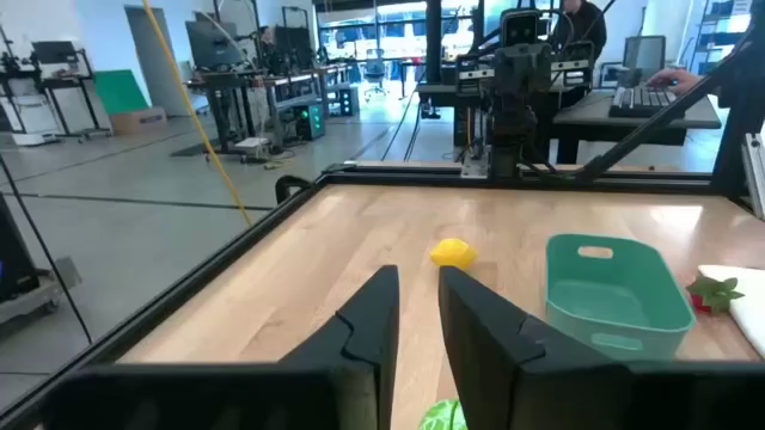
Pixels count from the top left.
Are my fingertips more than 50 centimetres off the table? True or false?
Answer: false
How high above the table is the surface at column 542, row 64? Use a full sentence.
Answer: Relative to the table, the height of the surface at column 542, row 64 is 22.4 centimetres.
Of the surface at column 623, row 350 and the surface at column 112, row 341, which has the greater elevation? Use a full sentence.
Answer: Of the surface at column 623, row 350 and the surface at column 112, row 341, the surface at column 623, row 350 is higher.
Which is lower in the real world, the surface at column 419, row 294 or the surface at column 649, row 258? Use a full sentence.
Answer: Of the surface at column 419, row 294 and the surface at column 649, row 258, the surface at column 419, row 294 is lower.
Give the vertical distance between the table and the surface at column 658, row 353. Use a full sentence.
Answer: The surface at column 658, row 353 is 4.1 centimetres above the table.
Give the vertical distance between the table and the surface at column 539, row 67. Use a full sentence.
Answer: Measured up from the table, the surface at column 539, row 67 is at 22.1 centimetres.
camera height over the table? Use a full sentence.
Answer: The camera is 26.7 centimetres above the table.
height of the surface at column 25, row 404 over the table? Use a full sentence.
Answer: Relative to the table, the height of the surface at column 25, row 404 is 2.2 centimetres.
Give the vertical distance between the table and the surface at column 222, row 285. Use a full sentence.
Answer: Relative to the table, the height of the surface at column 222, row 285 is 0.0 centimetres.
